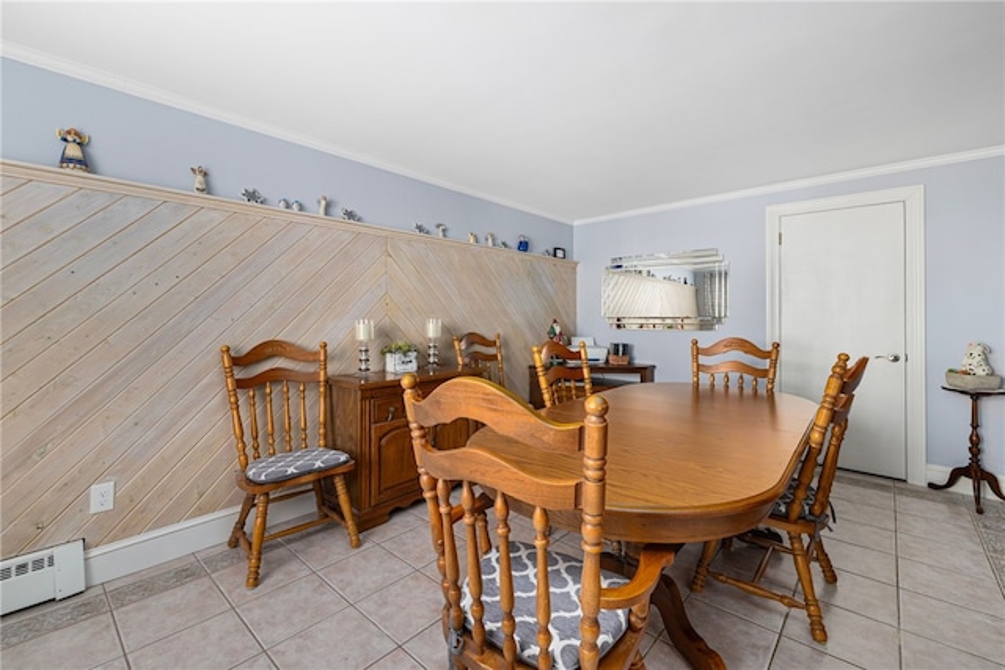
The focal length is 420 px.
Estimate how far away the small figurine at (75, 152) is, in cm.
190.7
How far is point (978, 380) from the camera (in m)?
2.680
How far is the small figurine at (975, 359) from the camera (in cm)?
276.6
